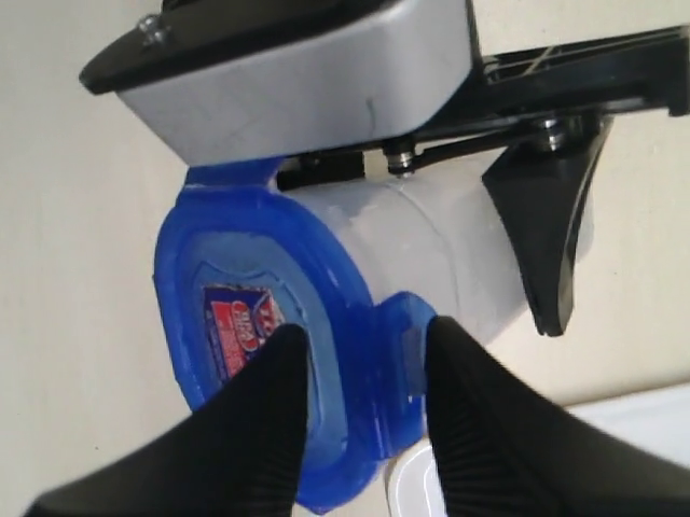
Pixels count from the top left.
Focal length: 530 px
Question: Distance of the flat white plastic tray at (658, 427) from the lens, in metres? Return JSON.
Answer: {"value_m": 0.28}

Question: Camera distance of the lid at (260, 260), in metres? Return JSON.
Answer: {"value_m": 0.12}

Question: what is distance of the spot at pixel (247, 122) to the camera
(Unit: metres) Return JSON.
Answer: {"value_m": 0.11}

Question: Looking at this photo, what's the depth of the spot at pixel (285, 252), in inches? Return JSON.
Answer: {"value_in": 5}

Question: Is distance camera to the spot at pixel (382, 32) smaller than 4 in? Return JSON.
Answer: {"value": true}

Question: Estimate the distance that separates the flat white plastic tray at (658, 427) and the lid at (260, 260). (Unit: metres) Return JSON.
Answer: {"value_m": 0.27}

